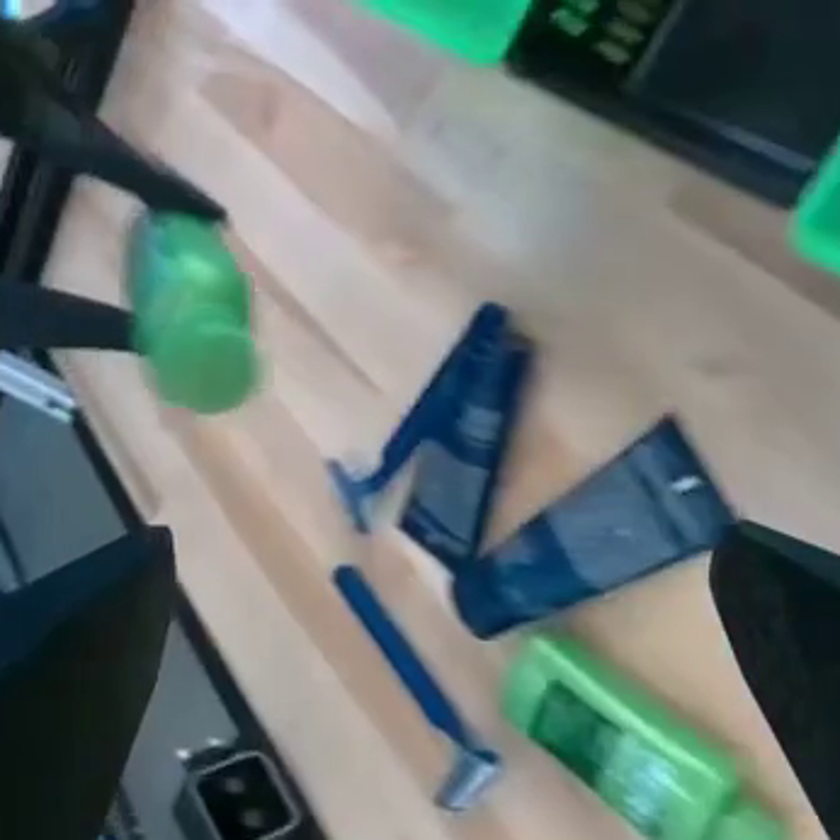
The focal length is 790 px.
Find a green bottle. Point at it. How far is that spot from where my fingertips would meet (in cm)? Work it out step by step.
Where the fingertips would meet: pixel (463, 569), depth ≈ 10.9 cm
Green bottle: pixel (659, 773), depth ≈ 24.6 cm
Ahead = object depth − fingertip depth = 24.6 − 10.9 = 13.7 cm
Right of the fingertips ≈ 7.5 cm
Down from the fingertips ≈ 8.7 cm
Straight-line distance = √(ahead² + right² + down²) = √(13.7² + 7.5² + 8.7²) = 17.9 cm
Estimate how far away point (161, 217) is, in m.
0.21
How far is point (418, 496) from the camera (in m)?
0.34
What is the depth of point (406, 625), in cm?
35.1
